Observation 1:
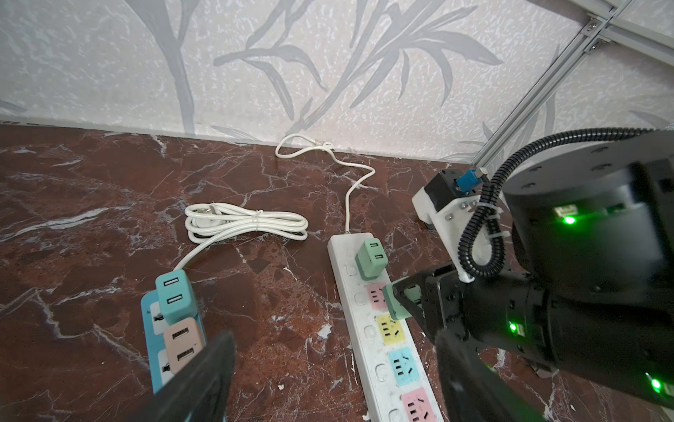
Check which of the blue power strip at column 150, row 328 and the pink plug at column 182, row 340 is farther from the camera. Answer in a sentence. Given the blue power strip at column 150, row 328 and the pink plug at column 182, row 340, the farther one from the lens is the blue power strip.
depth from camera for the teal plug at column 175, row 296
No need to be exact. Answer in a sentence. The distance between the lens and the teal plug at column 175, row 296 is 0.23 m.
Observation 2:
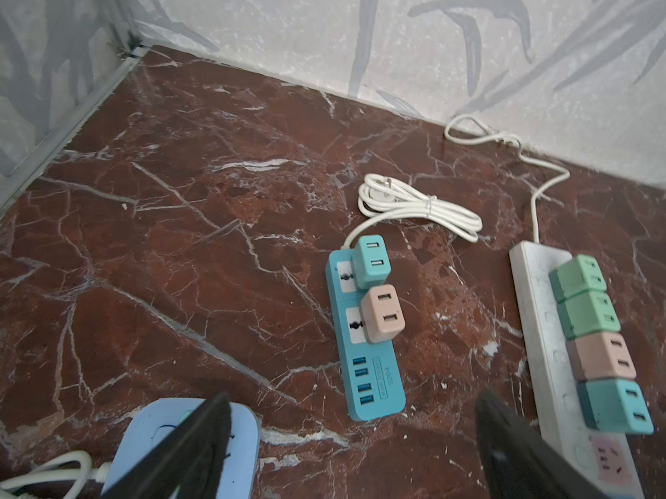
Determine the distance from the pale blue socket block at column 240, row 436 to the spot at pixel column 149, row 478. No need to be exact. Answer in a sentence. The Euclidean distance from the pale blue socket block at column 240, row 436 to the spot at pixel column 149, row 478 measures 0.19 m.
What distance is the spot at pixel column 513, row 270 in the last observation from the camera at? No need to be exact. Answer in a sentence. Relative to the camera, the spot at pixel column 513, row 270 in the last observation sits at a depth of 0.37 m.
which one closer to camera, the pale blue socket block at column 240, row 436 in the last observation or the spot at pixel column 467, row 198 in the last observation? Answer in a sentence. Between the pale blue socket block at column 240, row 436 in the last observation and the spot at pixel column 467, row 198 in the last observation, the one closer to the camera is the pale blue socket block at column 240, row 436 in the last observation.
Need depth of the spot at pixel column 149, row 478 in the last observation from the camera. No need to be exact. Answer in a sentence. Seen from the camera, the spot at pixel column 149, row 478 in the last observation lies at a depth of 0.06 m.
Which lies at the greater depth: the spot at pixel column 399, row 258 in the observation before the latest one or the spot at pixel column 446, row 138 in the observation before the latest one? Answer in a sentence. Out of the spot at pixel column 399, row 258 in the observation before the latest one and the spot at pixel column 446, row 138 in the observation before the latest one, the one further from the camera is the spot at pixel column 446, row 138 in the observation before the latest one.
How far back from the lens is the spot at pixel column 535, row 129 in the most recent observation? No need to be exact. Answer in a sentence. The spot at pixel column 535, row 129 in the most recent observation lies at roughly 0.52 m from the camera.
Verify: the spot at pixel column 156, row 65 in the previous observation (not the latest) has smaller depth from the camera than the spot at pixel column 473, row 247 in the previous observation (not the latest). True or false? false
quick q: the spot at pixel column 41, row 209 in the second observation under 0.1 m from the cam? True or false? false
